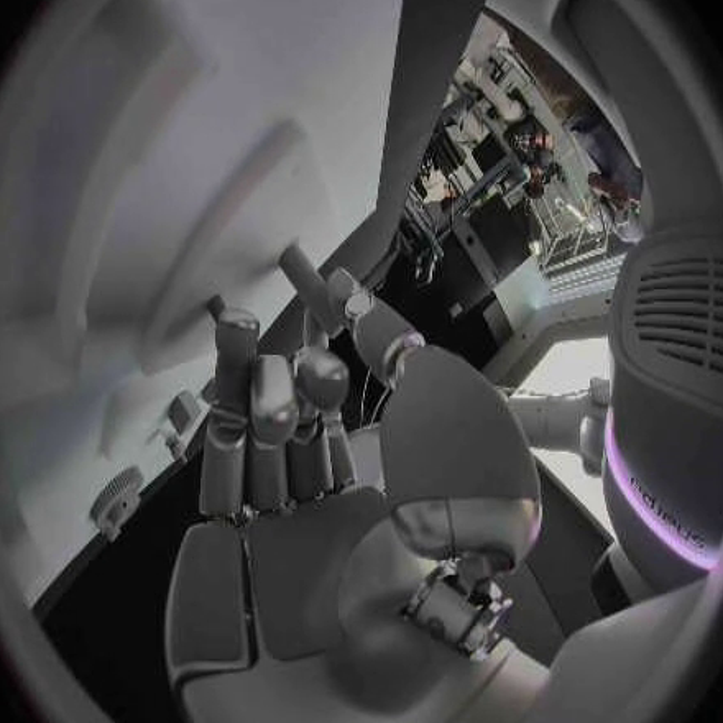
### For my depth test, please say which of pixel x=549, y=327 and pixel x=480, y=350 is the farther object. Tell me briefly.
Between pixel x=549, y=327 and pixel x=480, y=350, the more distant from the lens is pixel x=480, y=350.

### For my depth test, please say which of pixel x=541, y=306 and pixel x=178, y=391 is the farther object. Tell me briefly.
Between pixel x=541, y=306 and pixel x=178, y=391, the more distant from the lens is pixel x=541, y=306.

### For my depth test, please say which of pixel x=524, y=273 and pixel x=498, y=221 is the farther object. Tell me briefly.
Between pixel x=524, y=273 and pixel x=498, y=221, the more distant from the lens is pixel x=524, y=273.

### depth of pixel x=281, y=224
Tell me briefly.
From the lens, pixel x=281, y=224 is about 0.10 m away.

### Determine the distance from pixel x=524, y=273 to pixel x=541, y=306. Tell me briefly.
Going straight from pixel x=524, y=273 to pixel x=541, y=306 covers 0.54 m.

